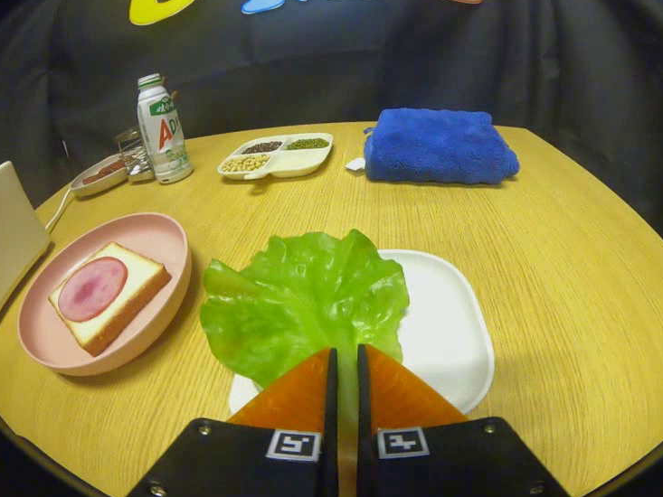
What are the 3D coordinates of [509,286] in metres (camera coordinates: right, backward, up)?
(0.136, -0.197, -0.035)

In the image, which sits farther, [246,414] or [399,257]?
[399,257]

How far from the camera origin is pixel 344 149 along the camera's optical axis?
46.8 centimetres

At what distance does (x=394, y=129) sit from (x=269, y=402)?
0.363 m

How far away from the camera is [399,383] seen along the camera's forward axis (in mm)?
108

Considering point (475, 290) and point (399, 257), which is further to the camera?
point (399, 257)

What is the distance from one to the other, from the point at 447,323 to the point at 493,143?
0.893 ft

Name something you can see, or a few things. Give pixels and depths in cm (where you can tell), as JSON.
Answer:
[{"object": "bottle", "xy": [163, 128], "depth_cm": 37.0}, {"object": "folded blue towel", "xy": [440, 145], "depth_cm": 32.0}, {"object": "leafy greens", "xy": [304, 302]}, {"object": "wooden table", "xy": [577, 263], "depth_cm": 19.9}, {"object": "small jar", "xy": [133, 154], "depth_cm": 42.8}, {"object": "pink plate", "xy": [102, 292], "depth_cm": 18.7}]

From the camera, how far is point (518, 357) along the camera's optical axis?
0.146 meters

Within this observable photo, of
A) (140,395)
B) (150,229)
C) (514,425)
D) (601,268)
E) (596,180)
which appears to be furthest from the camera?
(596,180)

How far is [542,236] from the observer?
0.784ft

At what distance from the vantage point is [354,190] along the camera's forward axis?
0.350 meters

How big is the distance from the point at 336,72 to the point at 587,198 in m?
0.621

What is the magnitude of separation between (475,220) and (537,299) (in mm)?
122

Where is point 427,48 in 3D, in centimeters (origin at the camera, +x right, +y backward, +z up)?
(22.5, -53.2, 55.8)

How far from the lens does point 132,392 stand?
150 millimetres

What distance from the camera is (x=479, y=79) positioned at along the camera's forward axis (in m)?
0.566

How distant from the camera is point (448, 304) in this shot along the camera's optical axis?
0.188 meters
